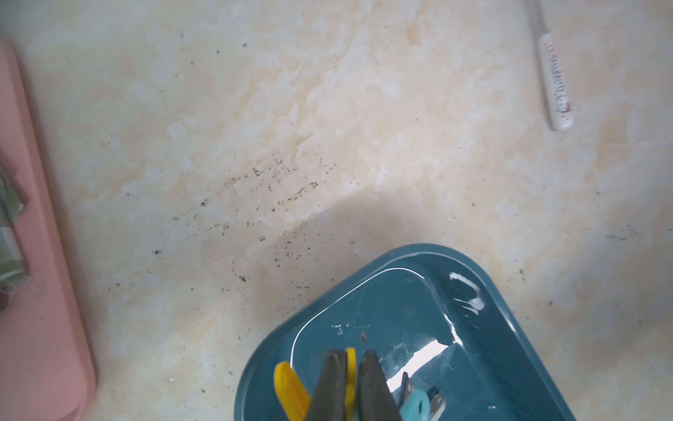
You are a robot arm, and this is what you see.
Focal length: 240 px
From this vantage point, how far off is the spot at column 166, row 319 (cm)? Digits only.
18
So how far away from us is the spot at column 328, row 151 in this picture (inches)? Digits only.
8
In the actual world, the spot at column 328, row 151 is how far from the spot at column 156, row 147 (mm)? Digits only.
137
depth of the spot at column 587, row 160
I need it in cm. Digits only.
21
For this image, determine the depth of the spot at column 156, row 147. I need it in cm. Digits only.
19
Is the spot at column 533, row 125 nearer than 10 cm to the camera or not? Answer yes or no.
no
